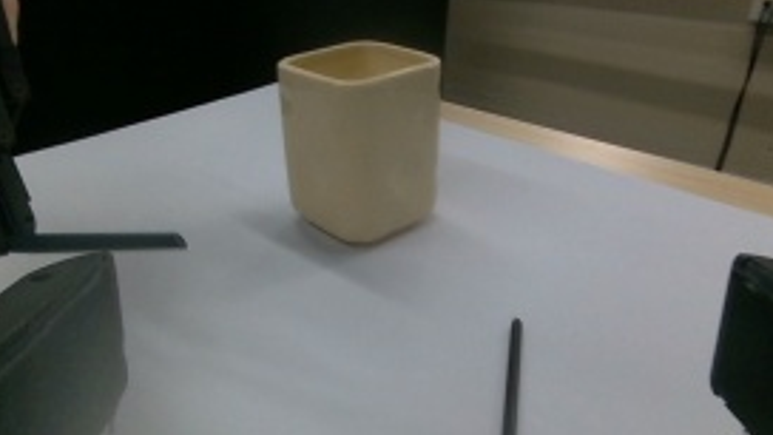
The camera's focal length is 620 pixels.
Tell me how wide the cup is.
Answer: 0.098 m.
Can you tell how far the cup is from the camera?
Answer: 0.359 m.
